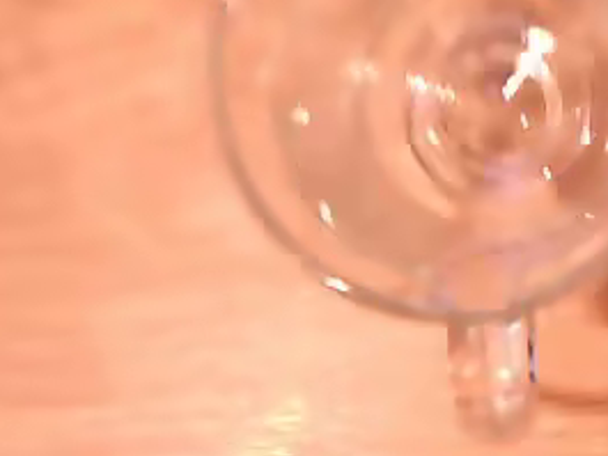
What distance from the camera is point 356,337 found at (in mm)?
249

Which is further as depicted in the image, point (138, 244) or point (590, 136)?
point (138, 244)

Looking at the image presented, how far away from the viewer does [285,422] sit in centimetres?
25.4

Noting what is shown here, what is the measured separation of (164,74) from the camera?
260mm

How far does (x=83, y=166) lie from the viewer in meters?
0.266

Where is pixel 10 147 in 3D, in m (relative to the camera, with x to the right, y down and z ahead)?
(-0.073, -0.020, 0.270)

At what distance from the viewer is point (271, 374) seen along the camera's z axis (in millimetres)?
255

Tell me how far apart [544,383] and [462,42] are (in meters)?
0.081

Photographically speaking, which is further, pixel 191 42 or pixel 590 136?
pixel 191 42

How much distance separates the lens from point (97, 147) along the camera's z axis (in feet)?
0.868

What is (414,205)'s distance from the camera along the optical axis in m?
0.242

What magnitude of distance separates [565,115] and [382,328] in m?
0.065

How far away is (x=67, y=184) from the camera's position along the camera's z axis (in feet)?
0.875

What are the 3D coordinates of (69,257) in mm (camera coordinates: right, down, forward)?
(-58, 8, 267)

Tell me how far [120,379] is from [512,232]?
0.105 meters

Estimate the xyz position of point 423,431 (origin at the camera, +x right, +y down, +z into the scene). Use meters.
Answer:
(0.028, 0.049, 0.245)

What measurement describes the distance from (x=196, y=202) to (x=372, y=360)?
58mm

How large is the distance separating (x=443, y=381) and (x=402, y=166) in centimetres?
5.2

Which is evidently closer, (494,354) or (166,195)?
(494,354)

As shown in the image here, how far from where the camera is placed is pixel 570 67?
23.3cm

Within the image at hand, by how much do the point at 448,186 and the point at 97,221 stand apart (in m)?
0.088
